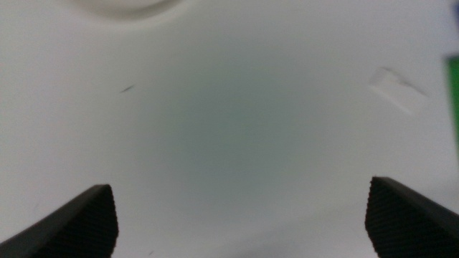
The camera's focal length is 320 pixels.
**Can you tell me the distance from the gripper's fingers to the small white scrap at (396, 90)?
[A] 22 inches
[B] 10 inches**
B

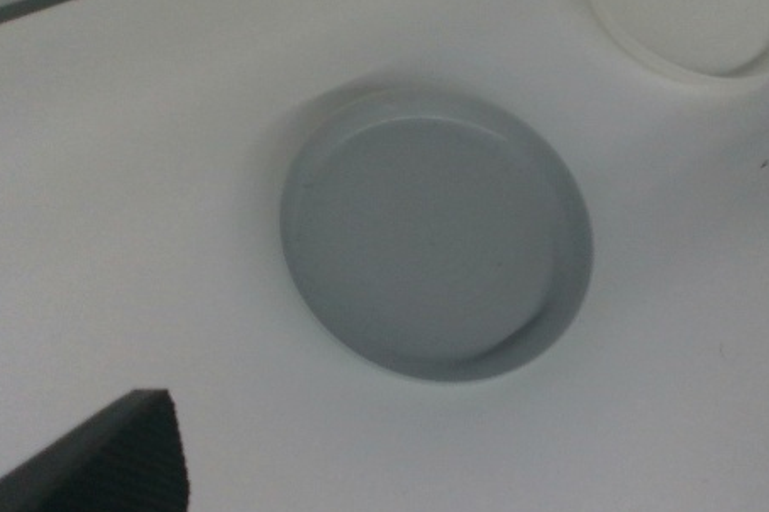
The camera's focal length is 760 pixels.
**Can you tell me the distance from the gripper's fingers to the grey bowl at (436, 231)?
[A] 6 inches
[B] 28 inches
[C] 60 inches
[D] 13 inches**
D

